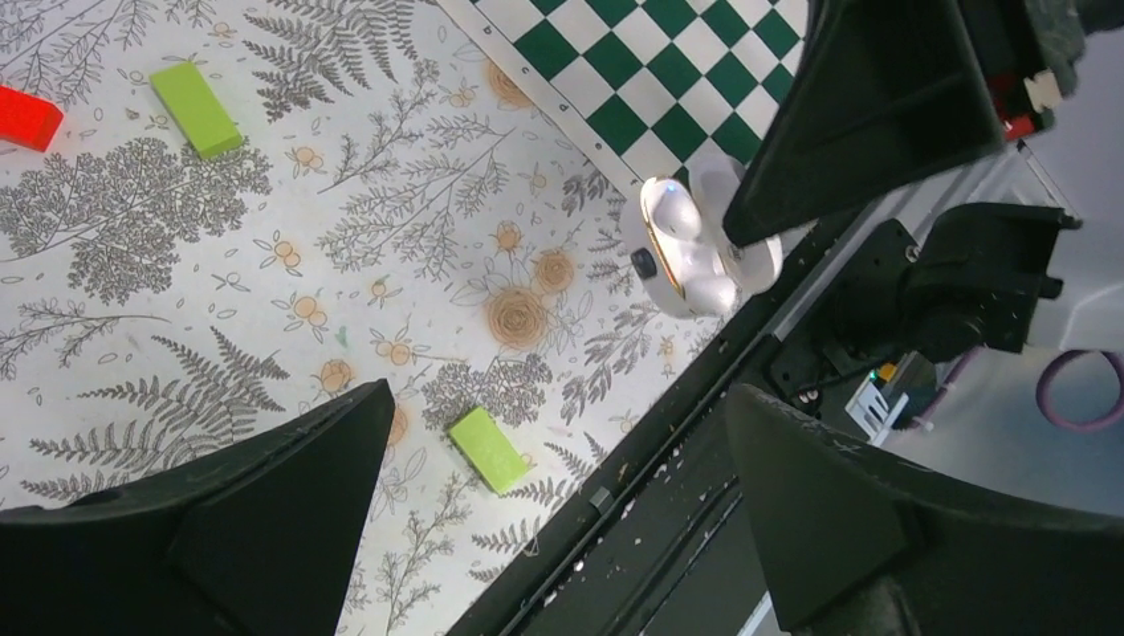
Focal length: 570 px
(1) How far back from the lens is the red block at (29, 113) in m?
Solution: approximately 0.294 metres
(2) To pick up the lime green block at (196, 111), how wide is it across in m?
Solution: approximately 0.025 metres
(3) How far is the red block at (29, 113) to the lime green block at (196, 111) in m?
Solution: approximately 0.075 metres
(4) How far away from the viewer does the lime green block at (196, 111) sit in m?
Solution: approximately 0.320 metres
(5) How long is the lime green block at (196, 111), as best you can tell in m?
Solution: approximately 0.054 metres
